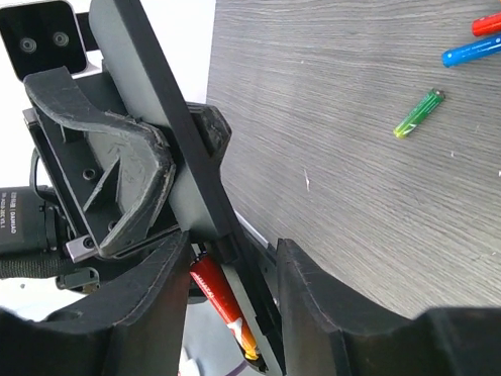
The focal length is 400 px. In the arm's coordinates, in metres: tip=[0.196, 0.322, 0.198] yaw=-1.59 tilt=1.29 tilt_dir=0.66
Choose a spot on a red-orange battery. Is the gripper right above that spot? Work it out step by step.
Red-orange battery: at (209, 275)
Spot straight below the gripper: (233, 244)
Gap right in the image ≈ -0.002 m
Gap up in the image ≈ -0.011 m
Image right, in the arm's axes = (cos(yaw), sin(yaw)) = (cos(-1.59), sin(-1.59)) = (-0.019, -1.000)
Image up, in the arm's axes = (-sin(yaw), cos(yaw)) = (1.000, -0.019)
Move = gap right × image right + gap up × image up = -0.002 × (-0.019, -1.000) + (-0.011) × (1.000, -0.019) = (-0.011, 0.002) m
Goal = tip + move = (0.196, 0.322) + (-0.011, 0.002) = (0.185, 0.324) m
Distance to move = √((-0.011)² + 0.002²) = 0.011 m
Lined up (within 0.02 m)? 0.011 < 0.02, so yes
